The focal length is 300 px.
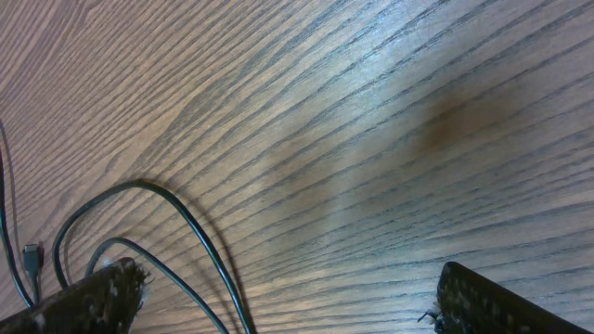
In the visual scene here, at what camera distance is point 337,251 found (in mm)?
165

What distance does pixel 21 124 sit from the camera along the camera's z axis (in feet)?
0.786

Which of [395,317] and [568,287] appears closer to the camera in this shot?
[568,287]

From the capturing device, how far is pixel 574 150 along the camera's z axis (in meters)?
0.116

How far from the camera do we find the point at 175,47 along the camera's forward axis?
169 mm

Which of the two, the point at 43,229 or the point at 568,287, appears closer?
the point at 568,287

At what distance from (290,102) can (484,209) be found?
4.03 inches

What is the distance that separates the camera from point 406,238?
14.9 cm

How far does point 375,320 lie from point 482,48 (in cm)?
14.4

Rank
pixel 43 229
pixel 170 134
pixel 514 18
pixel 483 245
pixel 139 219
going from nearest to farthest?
pixel 514 18
pixel 483 245
pixel 170 134
pixel 139 219
pixel 43 229

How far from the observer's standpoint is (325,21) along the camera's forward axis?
0.450 ft

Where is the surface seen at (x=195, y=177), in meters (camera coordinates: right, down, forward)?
(-0.062, 0.007, 0.187)

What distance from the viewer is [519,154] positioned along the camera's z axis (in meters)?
0.123

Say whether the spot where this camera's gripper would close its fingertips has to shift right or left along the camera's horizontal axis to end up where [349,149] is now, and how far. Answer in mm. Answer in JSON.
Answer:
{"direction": "right", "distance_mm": 27}

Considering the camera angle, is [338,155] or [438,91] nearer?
[438,91]

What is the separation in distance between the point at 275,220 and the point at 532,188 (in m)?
0.123

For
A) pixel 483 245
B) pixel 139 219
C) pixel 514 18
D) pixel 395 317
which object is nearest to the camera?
pixel 514 18

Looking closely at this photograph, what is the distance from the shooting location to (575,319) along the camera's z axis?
13.1cm

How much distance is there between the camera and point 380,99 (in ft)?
0.449

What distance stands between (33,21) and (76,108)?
0.210ft

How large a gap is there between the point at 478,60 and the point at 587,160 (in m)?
0.056

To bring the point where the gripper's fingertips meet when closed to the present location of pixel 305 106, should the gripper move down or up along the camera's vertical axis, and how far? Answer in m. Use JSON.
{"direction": "up", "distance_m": 0.065}

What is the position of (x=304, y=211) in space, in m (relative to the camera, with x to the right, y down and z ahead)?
(0.006, 0.025, 0.165)

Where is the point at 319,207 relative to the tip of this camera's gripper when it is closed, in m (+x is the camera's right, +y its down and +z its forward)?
(0.014, -0.013, 0.067)

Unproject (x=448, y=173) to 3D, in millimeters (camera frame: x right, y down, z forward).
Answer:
(69, 3, 134)

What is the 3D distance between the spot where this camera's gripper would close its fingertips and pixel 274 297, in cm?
10.6

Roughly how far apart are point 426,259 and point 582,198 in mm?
66
